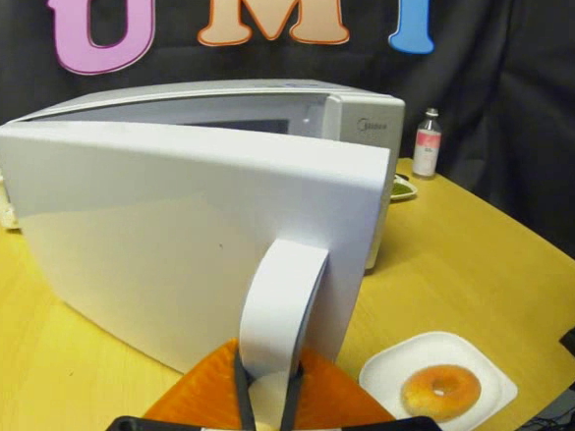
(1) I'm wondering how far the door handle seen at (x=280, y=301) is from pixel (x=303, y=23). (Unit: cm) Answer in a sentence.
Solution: Going straight from pixel (x=303, y=23) to the door handle seen at (x=280, y=301) covers 70.0 cm.
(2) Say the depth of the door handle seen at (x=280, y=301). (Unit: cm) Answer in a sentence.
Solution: From where the picture was taken, the door handle seen at (x=280, y=301) is about 10.0 cm away.
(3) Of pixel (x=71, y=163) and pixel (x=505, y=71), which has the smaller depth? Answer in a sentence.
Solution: Of pixel (x=71, y=163) and pixel (x=505, y=71), the lower depth value goes to pixel (x=71, y=163).
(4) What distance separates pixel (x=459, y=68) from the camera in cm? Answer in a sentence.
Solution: Relative to the camera, pixel (x=459, y=68) sits at a depth of 69.2 cm.
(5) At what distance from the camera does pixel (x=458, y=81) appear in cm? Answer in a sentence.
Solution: Pixel (x=458, y=81) is at a depth of 73.4 cm.
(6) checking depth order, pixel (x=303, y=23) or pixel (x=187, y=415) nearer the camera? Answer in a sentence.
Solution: Comparing pixel (x=303, y=23) with pixel (x=187, y=415), the nearer to the camera is pixel (x=187, y=415).
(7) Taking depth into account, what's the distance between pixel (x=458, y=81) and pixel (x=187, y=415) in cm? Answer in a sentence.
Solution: A string stretched from pixel (x=458, y=81) to pixel (x=187, y=415) would measure 98.3 cm.
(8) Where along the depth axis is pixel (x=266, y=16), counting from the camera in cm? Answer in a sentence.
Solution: From where the picture was taken, pixel (x=266, y=16) is about 54.8 cm away.
